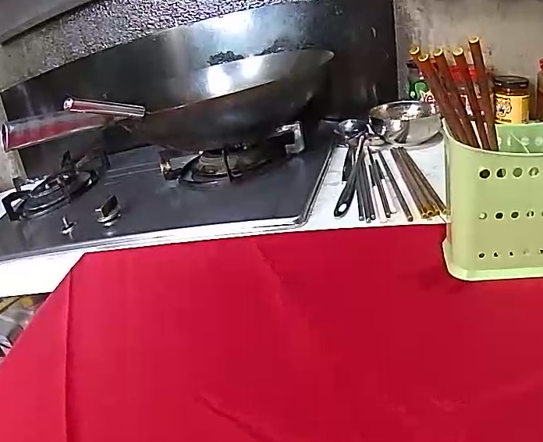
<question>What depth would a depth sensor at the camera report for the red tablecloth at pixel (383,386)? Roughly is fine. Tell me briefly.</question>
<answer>Maybe 33 centimetres.</answer>
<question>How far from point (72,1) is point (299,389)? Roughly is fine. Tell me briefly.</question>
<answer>Just about 93 centimetres.</answer>
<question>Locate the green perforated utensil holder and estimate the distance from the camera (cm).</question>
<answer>(519,199), 37 centimetres</answer>
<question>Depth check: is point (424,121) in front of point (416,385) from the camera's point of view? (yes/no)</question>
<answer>no</answer>
